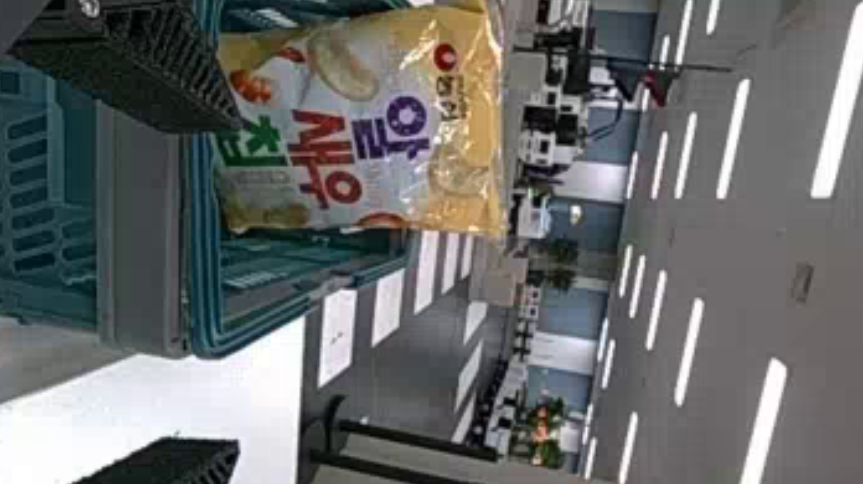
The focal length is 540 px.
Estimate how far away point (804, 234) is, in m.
3.729
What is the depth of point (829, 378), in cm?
312.6
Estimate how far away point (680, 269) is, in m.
7.204
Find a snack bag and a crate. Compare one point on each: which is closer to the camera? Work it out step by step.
Snack bag: pixel (363, 150), depth: about 38.1 cm
Crate: pixel (197, 299), depth: about 20.6 cm
Comparison: 20.6 < 38.1
Answer: crate
